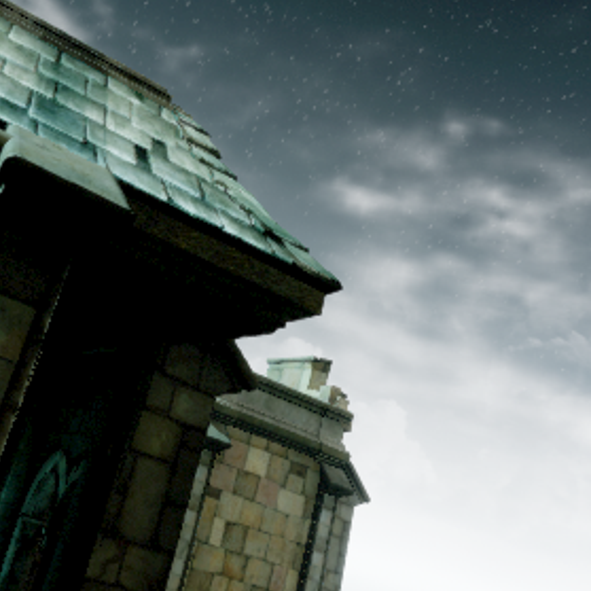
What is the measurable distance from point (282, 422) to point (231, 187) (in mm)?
12943

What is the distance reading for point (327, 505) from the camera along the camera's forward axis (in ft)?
59.3

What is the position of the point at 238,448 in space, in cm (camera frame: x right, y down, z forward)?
(-151, 354, 1690)

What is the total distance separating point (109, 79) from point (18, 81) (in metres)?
1.07

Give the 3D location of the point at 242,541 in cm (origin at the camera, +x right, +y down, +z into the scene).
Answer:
(-140, 558, 1670)

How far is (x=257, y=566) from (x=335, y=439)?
3668 millimetres

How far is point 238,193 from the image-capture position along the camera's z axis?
17.5 ft

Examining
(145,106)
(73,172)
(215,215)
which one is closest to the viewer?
(73,172)

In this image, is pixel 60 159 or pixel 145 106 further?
pixel 145 106

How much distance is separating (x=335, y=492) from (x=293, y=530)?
1388 mm

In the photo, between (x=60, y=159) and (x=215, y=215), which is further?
(x=215, y=215)

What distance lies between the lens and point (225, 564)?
53.7 ft

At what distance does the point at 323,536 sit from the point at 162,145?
1456 cm

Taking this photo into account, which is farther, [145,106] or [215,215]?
[145,106]

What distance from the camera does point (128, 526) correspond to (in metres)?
6.01

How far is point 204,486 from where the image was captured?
16.1m

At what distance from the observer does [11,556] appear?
26.7 feet

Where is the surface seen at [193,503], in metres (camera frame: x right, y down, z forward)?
(-2.42, 4.57, 15.87)

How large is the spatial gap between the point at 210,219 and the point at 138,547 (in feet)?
10.4

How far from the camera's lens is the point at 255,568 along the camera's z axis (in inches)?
662

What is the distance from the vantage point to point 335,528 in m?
18.3

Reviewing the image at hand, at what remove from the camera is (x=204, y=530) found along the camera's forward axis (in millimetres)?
16136

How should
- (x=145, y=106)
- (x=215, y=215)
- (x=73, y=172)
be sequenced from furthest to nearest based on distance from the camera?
(x=145, y=106), (x=215, y=215), (x=73, y=172)
